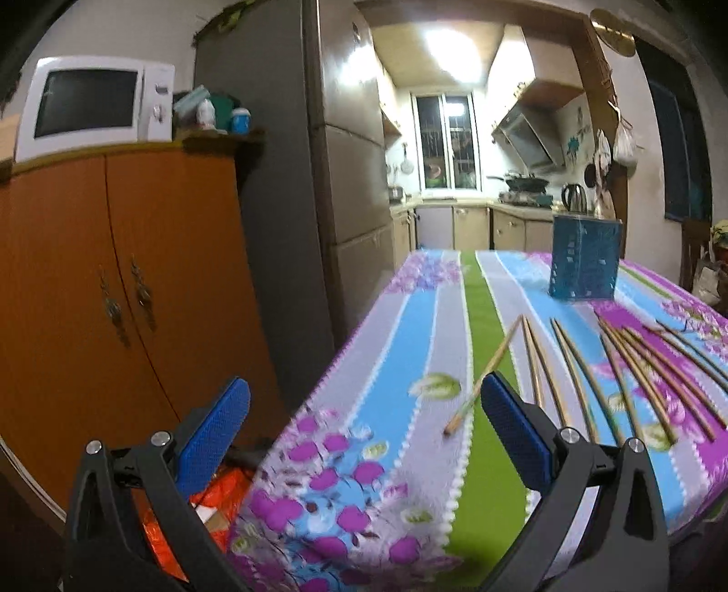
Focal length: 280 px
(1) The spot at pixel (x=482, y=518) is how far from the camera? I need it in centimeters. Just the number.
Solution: 11.3
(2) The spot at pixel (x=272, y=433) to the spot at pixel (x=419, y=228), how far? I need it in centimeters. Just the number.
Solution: 257.4
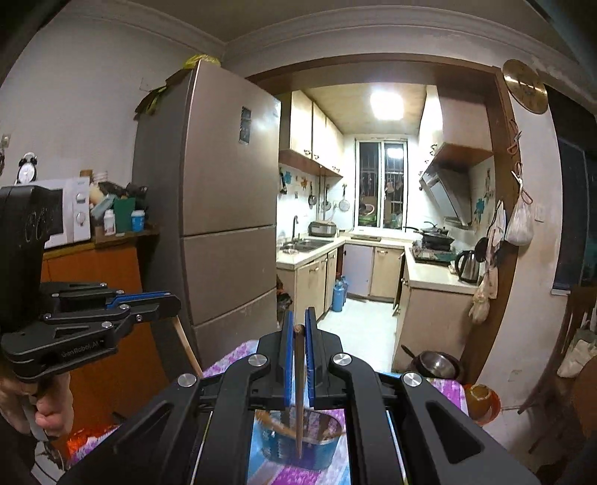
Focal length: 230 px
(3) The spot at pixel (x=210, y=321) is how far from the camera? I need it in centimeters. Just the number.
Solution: 85.2
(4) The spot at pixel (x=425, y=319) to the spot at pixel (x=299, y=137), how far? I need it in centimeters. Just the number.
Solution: 169.9
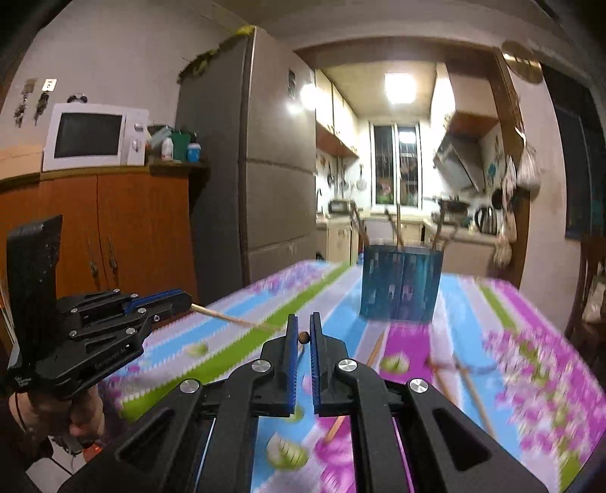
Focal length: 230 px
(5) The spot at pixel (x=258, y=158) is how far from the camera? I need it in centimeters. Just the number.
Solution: 83.6
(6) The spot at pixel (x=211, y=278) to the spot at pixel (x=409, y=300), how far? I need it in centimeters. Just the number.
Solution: 87.3
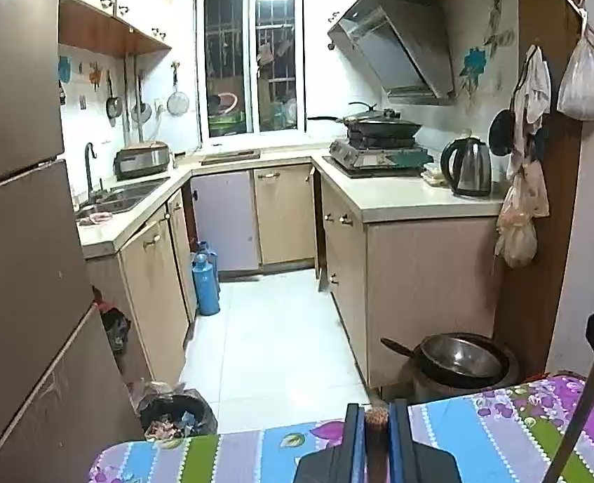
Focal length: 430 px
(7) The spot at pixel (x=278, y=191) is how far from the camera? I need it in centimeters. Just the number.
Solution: 269.8
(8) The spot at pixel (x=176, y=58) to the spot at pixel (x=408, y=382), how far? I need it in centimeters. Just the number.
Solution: 259.1
